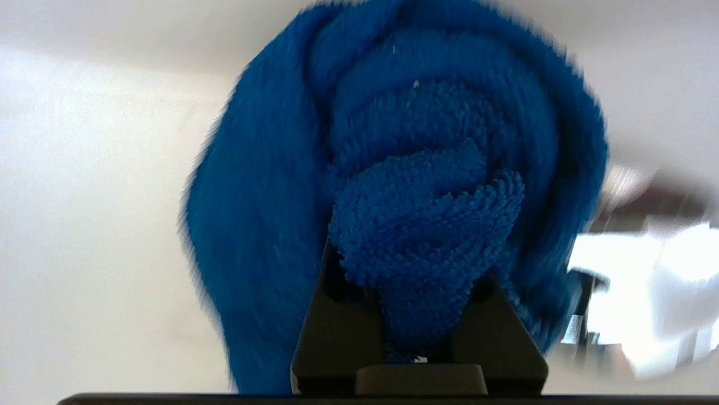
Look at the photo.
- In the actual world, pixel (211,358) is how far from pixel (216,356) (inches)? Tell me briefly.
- Roughly 0.1in in a straight line.
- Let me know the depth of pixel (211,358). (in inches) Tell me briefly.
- Close to 6.7in.
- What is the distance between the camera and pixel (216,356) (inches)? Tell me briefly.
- Depth: 6.7in.
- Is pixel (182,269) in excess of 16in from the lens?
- Nope
